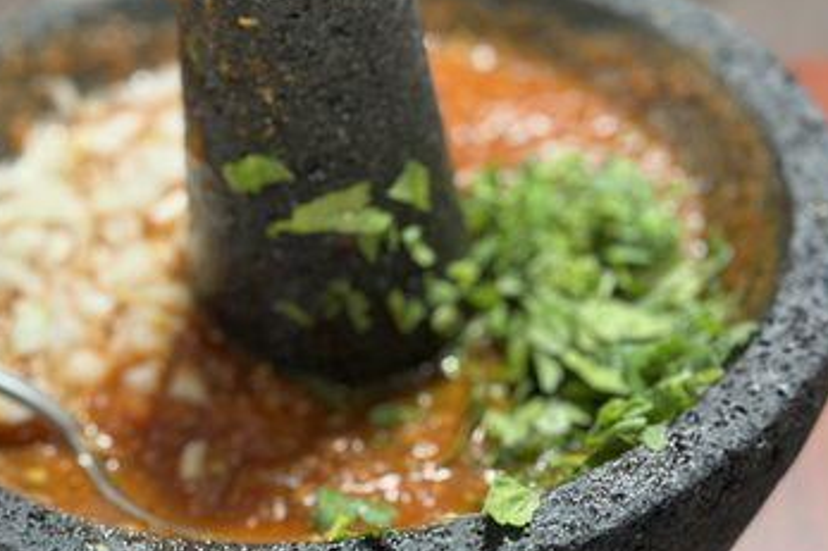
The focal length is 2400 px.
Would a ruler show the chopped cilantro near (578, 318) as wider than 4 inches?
No.

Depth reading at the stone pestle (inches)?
16.9

